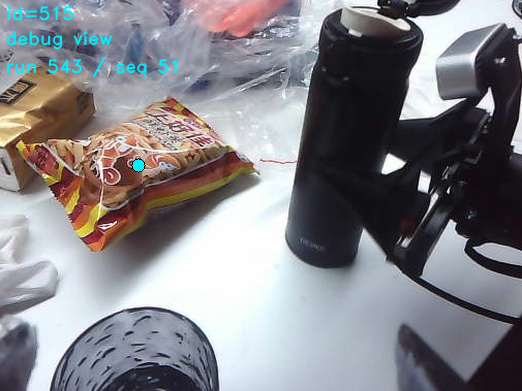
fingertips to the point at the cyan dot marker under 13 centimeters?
no
